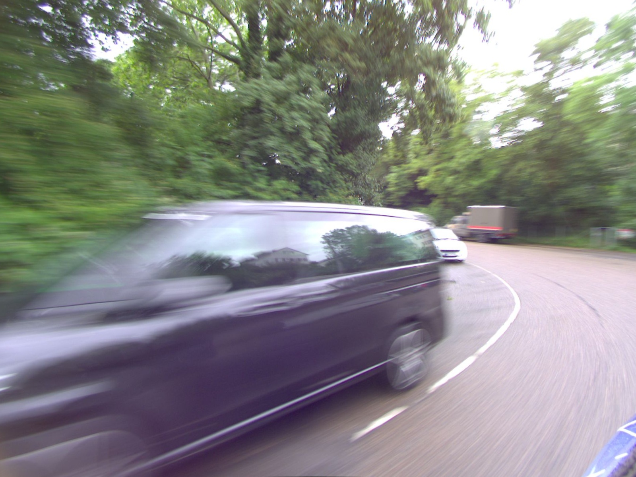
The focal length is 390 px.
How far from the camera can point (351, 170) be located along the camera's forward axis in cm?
1425

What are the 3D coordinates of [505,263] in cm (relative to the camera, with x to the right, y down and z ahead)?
(784, 102, 1654)

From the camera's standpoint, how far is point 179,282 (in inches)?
161

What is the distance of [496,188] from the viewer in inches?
1470

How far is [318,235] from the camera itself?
4.06 meters

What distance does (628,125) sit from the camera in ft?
74.2

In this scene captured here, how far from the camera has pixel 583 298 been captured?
9.21m

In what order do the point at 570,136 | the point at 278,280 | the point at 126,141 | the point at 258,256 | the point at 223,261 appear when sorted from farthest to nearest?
the point at 570,136 > the point at 126,141 > the point at 278,280 > the point at 258,256 > the point at 223,261

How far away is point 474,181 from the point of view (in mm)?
34261

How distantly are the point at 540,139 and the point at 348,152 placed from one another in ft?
76.4

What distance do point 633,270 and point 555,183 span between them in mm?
21505

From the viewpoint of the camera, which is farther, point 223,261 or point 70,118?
point 70,118

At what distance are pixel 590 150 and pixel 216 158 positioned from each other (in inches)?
1221

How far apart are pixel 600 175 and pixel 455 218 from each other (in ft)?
36.8

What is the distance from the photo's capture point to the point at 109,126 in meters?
6.95

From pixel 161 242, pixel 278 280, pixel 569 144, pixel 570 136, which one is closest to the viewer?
pixel 161 242

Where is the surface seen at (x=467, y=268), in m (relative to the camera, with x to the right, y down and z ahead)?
(5.69, 1.09, 15.11)

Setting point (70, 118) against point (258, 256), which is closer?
point (258, 256)

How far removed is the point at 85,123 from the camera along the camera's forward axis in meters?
5.91

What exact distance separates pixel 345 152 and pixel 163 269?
41.5 feet

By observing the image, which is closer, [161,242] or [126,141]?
[161,242]

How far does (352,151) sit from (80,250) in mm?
11561

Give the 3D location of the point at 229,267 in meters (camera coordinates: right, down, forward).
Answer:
(-0.61, 0.19, 2.73)
